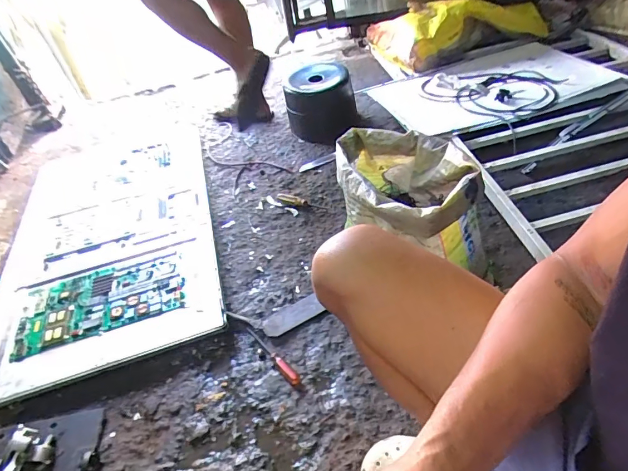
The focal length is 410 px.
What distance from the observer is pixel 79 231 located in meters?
1.256

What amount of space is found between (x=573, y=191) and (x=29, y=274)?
1438 millimetres

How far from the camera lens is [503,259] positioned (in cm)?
91.6

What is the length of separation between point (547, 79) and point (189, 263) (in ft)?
4.055

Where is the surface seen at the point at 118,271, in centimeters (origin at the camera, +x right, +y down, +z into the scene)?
(-49.8, 9.2, 109.4)

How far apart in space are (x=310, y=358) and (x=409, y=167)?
0.474m

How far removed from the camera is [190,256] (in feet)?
3.601

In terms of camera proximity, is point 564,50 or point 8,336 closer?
point 8,336

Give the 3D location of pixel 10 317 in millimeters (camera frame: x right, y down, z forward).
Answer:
(-734, 199, 1051)

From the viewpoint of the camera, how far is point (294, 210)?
1.191 m

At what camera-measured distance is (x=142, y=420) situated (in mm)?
854

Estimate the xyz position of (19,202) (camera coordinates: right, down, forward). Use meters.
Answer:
(-0.984, -0.109, 1.451)

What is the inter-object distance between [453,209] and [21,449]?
0.864 metres

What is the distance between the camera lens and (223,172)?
1.433 meters

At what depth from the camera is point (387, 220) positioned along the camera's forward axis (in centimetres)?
74.0

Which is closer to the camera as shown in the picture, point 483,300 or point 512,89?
point 483,300

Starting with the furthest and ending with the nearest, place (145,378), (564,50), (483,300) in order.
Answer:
(564,50), (145,378), (483,300)

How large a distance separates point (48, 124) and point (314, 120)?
123.6cm

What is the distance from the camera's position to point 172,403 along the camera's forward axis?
86.2 centimetres

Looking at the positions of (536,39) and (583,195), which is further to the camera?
(536,39)

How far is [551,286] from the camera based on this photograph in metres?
0.355

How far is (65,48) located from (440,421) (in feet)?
7.708

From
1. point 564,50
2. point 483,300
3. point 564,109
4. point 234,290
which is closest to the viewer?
point 483,300
